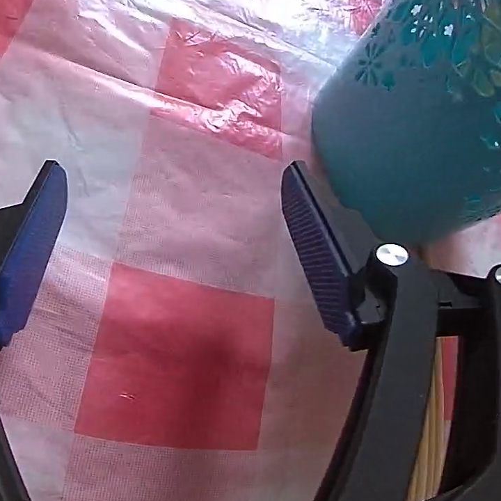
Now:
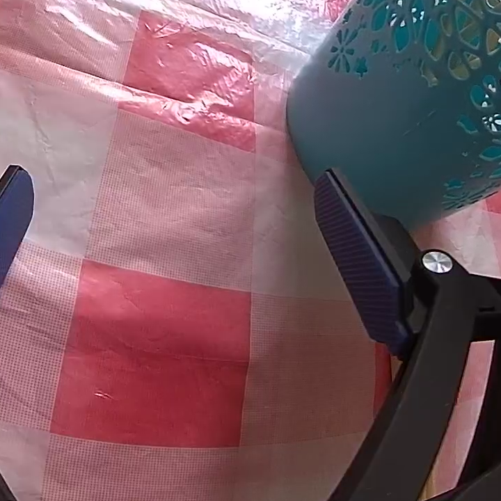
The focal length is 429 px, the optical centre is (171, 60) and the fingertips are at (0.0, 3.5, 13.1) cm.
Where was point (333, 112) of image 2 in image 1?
[360, 124]
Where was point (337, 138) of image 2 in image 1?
[362, 150]
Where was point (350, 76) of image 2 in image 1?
[377, 90]
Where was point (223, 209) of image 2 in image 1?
[249, 217]
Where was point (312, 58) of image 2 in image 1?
[338, 70]
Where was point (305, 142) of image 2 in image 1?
[330, 152]
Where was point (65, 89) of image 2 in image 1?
[97, 94]
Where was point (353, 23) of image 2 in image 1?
[382, 37]
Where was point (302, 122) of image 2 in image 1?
[327, 133]
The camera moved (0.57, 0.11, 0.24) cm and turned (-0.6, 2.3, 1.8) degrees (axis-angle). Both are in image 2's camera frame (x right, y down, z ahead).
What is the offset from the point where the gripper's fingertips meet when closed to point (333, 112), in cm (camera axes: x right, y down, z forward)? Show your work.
Same point in image 1: (360, 124)
Lens distortion: too large to triangulate
Depth by eye ≈ 15.5 cm
Right of the camera ≈ 6.2 cm
Down from the camera ≈ 2.0 cm
From the fingertips = (right, down, depth) - fingertips = (6.2, 2.0, 15.5) - (0.0, 3.5, 13.1) = (6.2, -1.5, 2.4) cm
Between the fingers? no
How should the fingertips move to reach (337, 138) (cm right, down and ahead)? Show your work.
Same point in image 1: (362, 150)
Lens distortion: too large to triangulate
Depth by eye ≈ 15.2 cm
Right of the camera ≈ 6.3 cm
Down from the camera ≈ 3.0 cm
From the fingertips = (right, down, depth) - fingertips = (6.3, 3.0, 15.2) - (0.0, 3.5, 13.1) = (6.3, -0.5, 2.1) cm
Between the fingers? no
